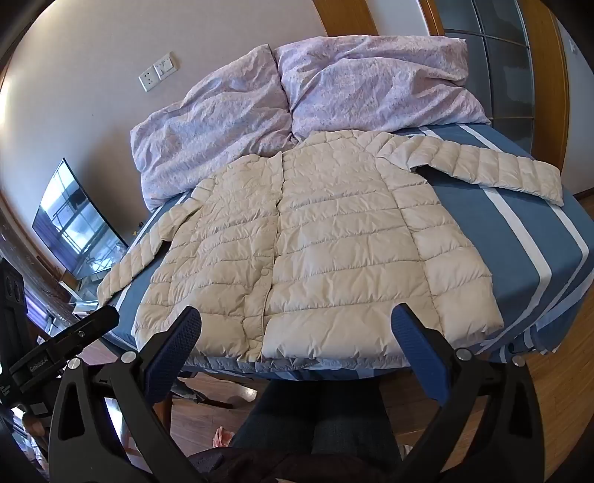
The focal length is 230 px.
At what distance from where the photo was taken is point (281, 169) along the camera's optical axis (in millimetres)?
517

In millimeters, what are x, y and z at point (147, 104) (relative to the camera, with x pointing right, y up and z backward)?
(-590, 547, -641)

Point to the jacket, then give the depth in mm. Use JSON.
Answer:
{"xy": [334, 237], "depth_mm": 293}

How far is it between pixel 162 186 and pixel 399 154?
2.480 ft

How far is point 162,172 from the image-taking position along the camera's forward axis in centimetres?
68.9

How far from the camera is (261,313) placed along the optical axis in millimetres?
256

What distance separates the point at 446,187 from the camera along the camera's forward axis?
32.2 cm

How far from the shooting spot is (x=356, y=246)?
0.885 feet

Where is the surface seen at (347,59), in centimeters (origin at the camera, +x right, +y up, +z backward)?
(13.6, 48.8, -45.7)

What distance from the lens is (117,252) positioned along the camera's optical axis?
3.024ft

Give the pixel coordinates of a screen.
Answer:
(77, 230)

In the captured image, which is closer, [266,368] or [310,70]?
[266,368]

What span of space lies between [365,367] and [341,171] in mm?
352

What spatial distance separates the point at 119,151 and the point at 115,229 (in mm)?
416

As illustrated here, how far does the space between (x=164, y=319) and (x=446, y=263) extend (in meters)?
0.406

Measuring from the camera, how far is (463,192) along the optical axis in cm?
30.2

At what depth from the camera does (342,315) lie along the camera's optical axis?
8.51 inches

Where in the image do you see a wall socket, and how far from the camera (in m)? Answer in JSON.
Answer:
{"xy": [154, 77], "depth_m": 0.565}

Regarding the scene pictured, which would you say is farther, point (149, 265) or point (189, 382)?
point (189, 382)

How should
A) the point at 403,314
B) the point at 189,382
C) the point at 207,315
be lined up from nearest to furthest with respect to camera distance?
the point at 403,314 → the point at 207,315 → the point at 189,382
